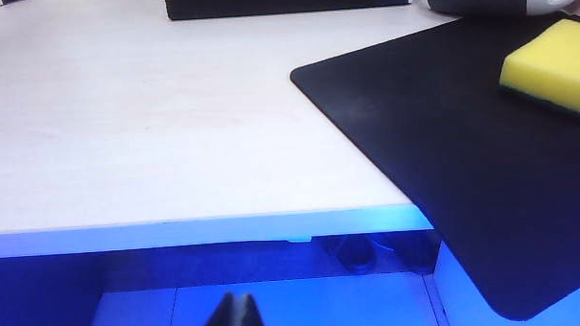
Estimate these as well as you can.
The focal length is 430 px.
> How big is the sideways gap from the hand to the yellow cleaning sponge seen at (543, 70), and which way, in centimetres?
right 19.8 centimetres
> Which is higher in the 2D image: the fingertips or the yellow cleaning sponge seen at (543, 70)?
the yellow cleaning sponge seen at (543, 70)
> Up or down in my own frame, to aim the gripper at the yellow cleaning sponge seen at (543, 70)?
down
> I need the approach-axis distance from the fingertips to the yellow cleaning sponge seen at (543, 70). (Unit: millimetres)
237 millimetres
